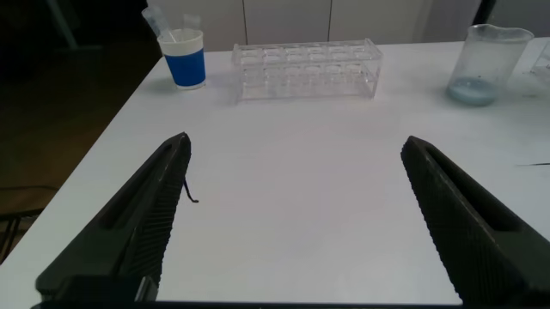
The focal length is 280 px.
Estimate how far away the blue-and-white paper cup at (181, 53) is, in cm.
49.9
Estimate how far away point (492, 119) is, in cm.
40.9
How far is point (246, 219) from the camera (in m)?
0.296
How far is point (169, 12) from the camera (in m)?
1.153
